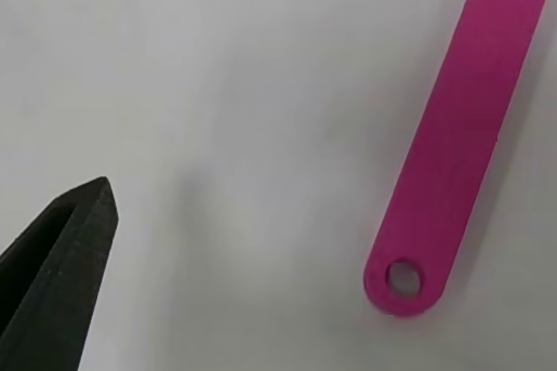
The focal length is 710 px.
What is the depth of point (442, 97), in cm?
16.6
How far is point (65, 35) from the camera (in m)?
0.179
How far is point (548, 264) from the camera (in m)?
0.165
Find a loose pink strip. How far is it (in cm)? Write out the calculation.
Pixel: (476, 80)
Edges: (442, 61), (515, 89)
Span in pixels = sqrt((515 - 442)^2 + (89 - 61)^2) = 78 px
Physical span ≈ 1.8 cm
Distance from the camera = focal length * physical span / span in pixels = 710 * 1.8 / 78 = 16.4 cm
